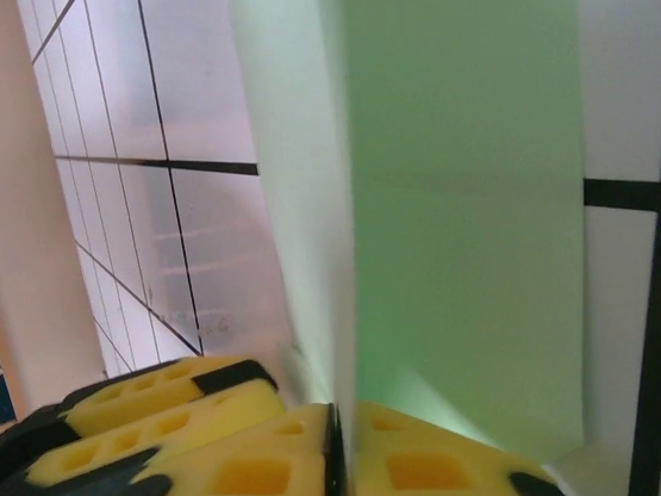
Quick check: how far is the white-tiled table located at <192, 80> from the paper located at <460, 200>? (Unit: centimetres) Around 13 cm.
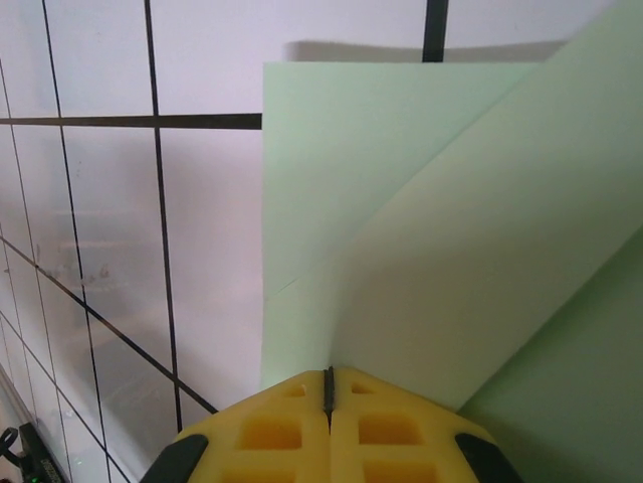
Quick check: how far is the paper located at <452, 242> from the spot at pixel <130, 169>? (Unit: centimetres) Around 13 cm.
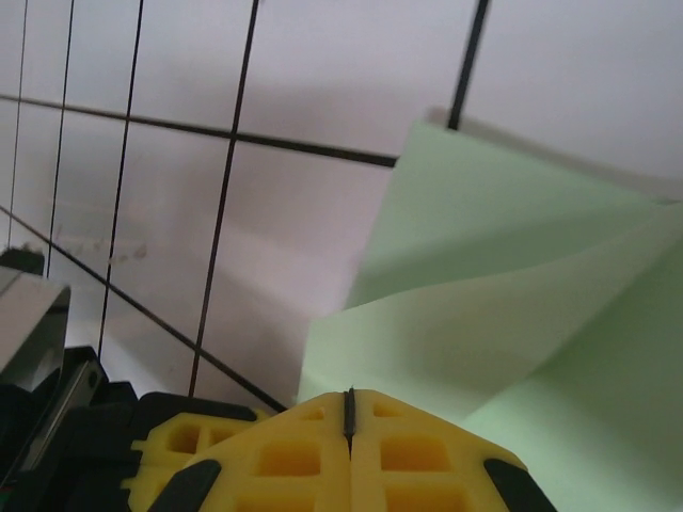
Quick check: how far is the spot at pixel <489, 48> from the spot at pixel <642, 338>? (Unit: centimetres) Around 8 cm.
